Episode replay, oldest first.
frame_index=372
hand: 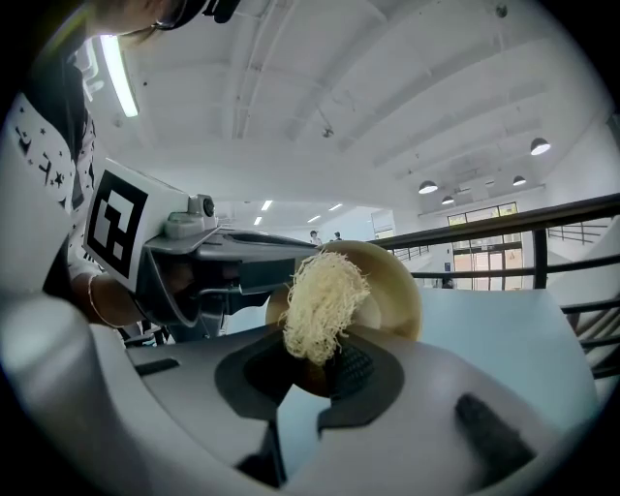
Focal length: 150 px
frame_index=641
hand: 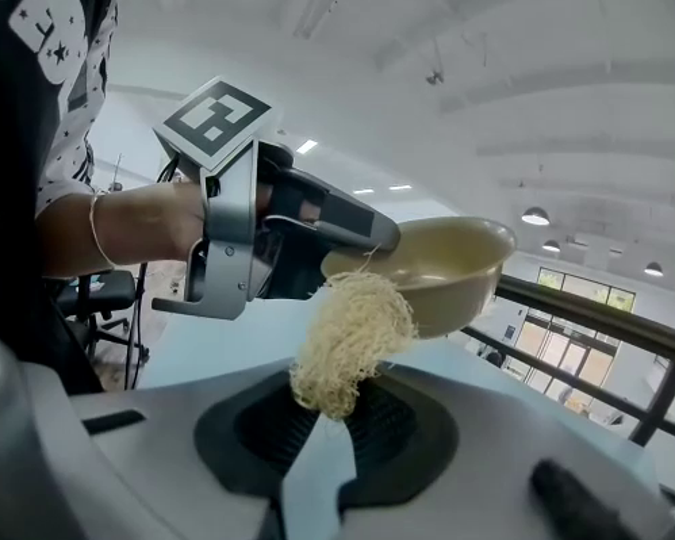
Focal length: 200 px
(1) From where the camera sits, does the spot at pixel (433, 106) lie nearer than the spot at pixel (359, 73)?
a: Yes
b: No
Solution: b: No
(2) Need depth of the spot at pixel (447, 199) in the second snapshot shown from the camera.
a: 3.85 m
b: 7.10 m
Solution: a: 3.85 m
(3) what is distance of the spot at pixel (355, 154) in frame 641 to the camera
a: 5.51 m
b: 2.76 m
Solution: b: 2.76 m
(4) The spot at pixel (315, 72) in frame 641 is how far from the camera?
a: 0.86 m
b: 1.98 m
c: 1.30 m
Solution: b: 1.98 m
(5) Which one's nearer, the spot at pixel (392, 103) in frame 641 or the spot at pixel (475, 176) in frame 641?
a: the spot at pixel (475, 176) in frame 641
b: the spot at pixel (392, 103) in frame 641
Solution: b: the spot at pixel (392, 103) in frame 641
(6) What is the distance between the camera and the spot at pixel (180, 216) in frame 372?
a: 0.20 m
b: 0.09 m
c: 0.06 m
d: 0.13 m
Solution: b: 0.09 m
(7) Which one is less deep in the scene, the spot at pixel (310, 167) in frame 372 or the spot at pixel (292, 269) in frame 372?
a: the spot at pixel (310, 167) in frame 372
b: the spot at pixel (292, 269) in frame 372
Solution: b: the spot at pixel (292, 269) in frame 372
